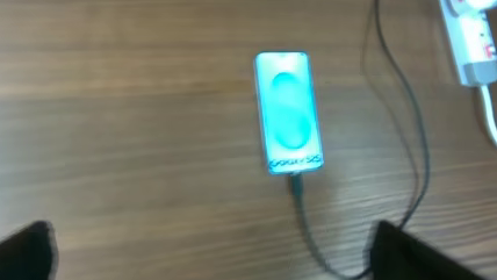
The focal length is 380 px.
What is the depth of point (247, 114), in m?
0.443
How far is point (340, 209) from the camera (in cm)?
45.5
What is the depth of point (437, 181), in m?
0.505
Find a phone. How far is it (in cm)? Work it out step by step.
Position in the image: (289, 123)
Endpoints: (279, 52), (296, 172)
Size in pixels = sqrt((296 - 279)^2 + (172 - 52)^2) = 121 px
True size ≈ 14.6 cm
Depth = focal length * true size / size in pixels = 380 * 14.6 / 121 = 45.9 cm
